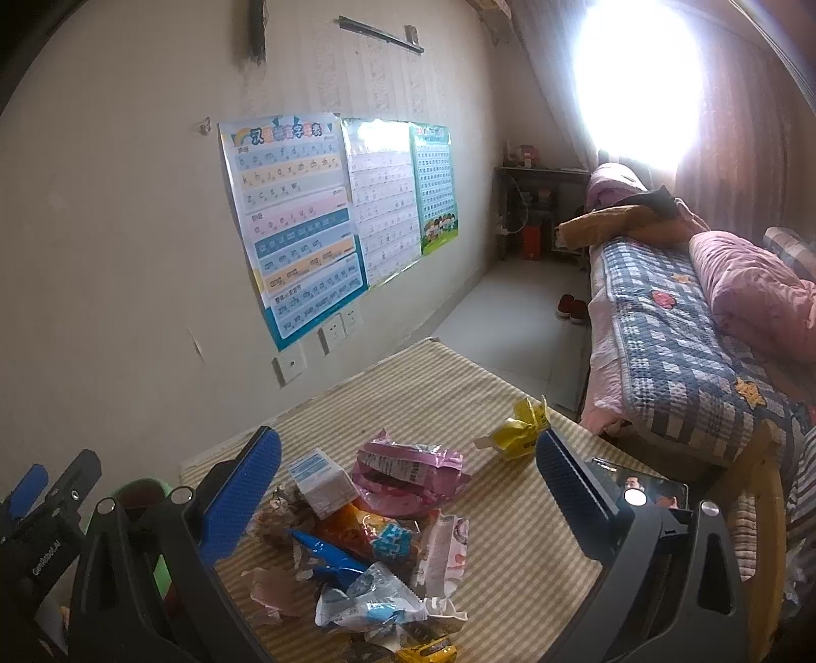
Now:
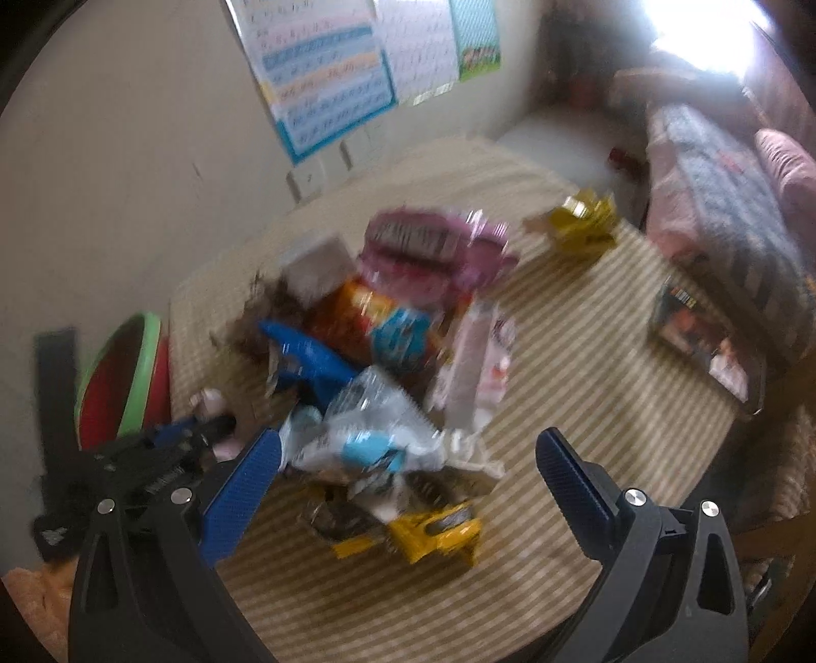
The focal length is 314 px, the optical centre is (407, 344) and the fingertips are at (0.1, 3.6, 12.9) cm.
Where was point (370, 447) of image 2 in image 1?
[383, 611]
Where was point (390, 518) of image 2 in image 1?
[396, 649]
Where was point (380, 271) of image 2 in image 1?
[371, 491]
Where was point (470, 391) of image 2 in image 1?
[441, 572]
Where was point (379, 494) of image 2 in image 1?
[387, 636]
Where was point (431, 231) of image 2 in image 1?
[407, 461]
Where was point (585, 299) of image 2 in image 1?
[524, 491]
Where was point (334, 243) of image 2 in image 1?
[340, 476]
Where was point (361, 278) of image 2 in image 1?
[359, 499]
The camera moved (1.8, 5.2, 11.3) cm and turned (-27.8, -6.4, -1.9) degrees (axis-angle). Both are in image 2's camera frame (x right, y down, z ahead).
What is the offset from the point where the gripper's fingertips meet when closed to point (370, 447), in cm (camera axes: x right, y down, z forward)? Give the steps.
Same point in image 1: (383, 611)
Lens distortion: too large to triangulate
Estimated depth: about 13.9 cm
Right of the camera: about -1.7 cm
Down from the camera: about 4.8 cm
From the fingertips = (right, down, depth) - fingertips = (-1.7, 4.8, 13.9) - (0.1, 3.6, 12.9) = (-1.8, 1.2, 1.0) cm
Would the fingertips close on that exact spot? maybe
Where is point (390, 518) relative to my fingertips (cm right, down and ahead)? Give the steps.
Same point in image 1: (396, 649)
Lens distortion: too large to triangulate
Estimated depth: about 15.1 cm
Right of the camera: about -0.9 cm
Down from the camera: about 9.4 cm
From the fingertips = (right, down, depth) - fingertips = (-0.9, 9.4, 15.1) - (0.1, 3.6, 12.9) = (-1.0, 5.8, 2.2) cm
Would the fingertips close on that exact spot? no
